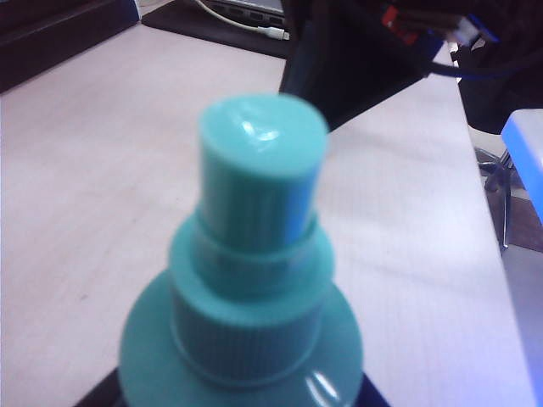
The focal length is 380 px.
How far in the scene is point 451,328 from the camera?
6.40 inches

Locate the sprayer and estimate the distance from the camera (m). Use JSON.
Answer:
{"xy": [259, 195], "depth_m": 0.057}

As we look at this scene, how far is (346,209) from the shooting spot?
0.211 m

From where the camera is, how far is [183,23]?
0.382 meters

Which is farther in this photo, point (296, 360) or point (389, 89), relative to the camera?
point (389, 89)

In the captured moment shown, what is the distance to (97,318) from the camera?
0.481 ft

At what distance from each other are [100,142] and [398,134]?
7.82 inches

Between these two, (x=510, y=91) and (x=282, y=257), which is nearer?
(x=282, y=257)

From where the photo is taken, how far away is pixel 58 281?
0.156m

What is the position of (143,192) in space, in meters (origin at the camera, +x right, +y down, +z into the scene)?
(-0.070, -0.006, 0.201)

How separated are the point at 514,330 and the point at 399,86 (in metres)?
0.119

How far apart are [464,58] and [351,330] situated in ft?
4.122

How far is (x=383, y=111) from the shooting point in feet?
0.992

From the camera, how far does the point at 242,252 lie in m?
0.063

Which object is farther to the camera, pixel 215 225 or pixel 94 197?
pixel 94 197

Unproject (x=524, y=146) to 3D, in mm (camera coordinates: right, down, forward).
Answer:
(195, -46, 307)

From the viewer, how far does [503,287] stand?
0.599 feet

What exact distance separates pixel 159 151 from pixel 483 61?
106.8 cm
